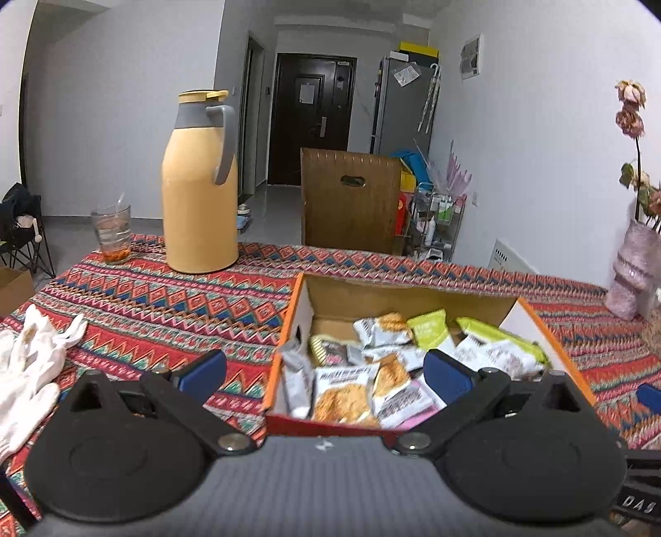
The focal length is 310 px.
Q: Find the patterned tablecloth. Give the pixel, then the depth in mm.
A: <165, 306>, 415 millimeters
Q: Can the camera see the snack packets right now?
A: Yep.
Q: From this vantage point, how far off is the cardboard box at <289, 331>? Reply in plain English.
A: Looking through the camera, the cardboard box at <289, 331> is about 299 millimeters away.
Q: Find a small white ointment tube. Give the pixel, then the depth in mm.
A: The camera can't see the small white ointment tube from here.
